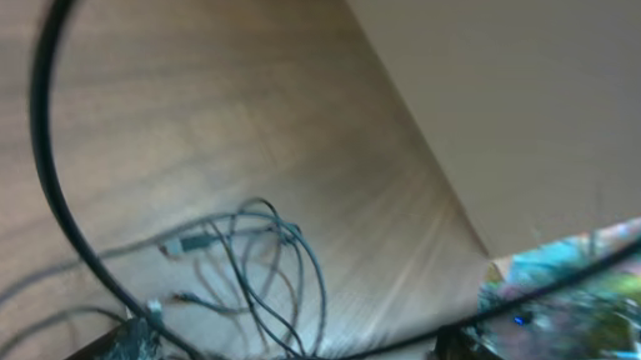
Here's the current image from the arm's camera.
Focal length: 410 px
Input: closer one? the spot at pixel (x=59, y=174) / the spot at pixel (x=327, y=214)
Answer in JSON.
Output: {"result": "spot at pixel (x=59, y=174)"}
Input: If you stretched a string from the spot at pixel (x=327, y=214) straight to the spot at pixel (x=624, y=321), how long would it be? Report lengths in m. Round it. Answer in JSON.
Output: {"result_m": 2.28}
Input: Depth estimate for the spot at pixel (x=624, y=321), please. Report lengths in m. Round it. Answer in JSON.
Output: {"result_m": 2.09}
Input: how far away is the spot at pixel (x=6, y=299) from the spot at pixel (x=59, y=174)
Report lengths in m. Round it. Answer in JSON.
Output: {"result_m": 0.10}
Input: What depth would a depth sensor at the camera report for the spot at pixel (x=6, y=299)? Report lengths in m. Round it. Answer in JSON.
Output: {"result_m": 0.25}
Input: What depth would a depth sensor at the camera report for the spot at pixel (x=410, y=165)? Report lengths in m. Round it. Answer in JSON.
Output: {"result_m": 0.78}
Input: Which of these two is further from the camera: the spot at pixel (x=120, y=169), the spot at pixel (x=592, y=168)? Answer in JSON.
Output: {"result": "spot at pixel (x=592, y=168)"}
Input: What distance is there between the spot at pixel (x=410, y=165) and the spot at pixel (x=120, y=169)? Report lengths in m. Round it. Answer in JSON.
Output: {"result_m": 0.56}
